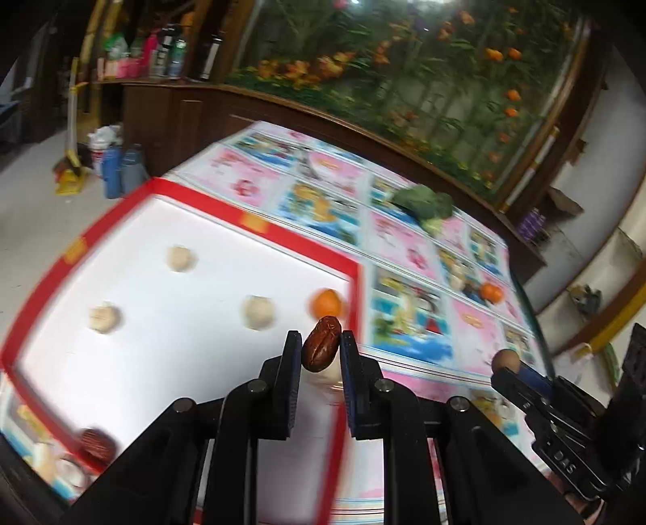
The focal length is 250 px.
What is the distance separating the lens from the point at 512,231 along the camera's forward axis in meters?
1.14

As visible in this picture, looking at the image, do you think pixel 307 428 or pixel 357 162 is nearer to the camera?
pixel 307 428

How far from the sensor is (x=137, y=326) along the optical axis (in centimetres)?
14.3

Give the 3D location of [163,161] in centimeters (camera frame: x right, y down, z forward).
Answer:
(-87.6, -62.5, 108.8)

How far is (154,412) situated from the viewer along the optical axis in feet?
0.37

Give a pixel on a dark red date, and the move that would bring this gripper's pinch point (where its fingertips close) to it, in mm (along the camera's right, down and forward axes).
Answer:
(321,342), offset (1, -3, -18)

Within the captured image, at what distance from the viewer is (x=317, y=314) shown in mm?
209

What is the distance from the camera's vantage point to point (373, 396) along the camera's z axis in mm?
74

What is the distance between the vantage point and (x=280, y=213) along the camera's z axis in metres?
0.31

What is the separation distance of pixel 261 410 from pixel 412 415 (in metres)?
0.05

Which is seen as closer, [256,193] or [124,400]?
[124,400]

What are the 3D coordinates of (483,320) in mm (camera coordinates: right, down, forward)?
(261, 75, 332)

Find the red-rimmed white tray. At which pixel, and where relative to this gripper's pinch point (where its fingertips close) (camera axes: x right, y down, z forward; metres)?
[259, 226], offset (-0.061, -0.082, 0.113)

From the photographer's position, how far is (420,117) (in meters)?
1.02

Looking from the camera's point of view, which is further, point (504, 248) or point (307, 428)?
point (504, 248)

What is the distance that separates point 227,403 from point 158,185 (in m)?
0.26

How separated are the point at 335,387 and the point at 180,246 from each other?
18.1cm

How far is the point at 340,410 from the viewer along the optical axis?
15.9 cm

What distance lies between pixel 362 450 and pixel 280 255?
0.20 meters
